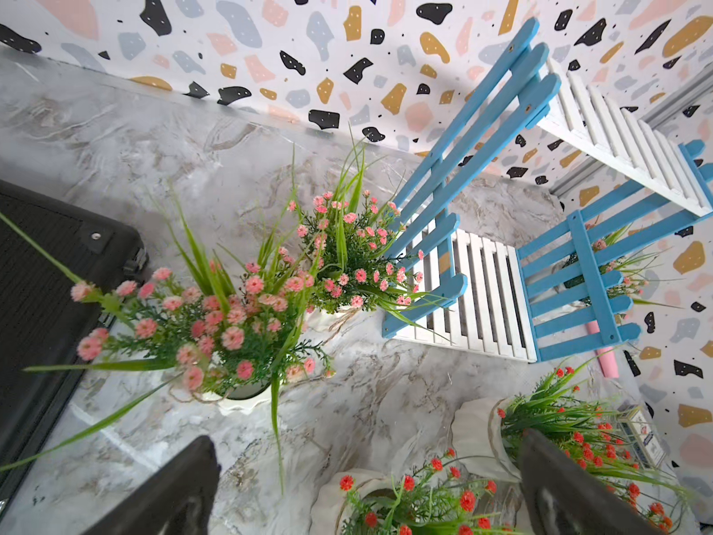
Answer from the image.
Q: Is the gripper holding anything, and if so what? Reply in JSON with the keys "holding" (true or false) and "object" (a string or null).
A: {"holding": false, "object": null}
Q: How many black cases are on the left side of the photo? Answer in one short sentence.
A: There is one black case on the left.
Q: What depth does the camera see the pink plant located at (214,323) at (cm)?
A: 18.2 cm
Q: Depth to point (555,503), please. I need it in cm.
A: 7.3 cm
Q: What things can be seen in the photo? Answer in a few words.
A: Potted artificial-looking flowers, a blue and white slatted shelf, a black case, a marbled surface, a speckled patterned wall
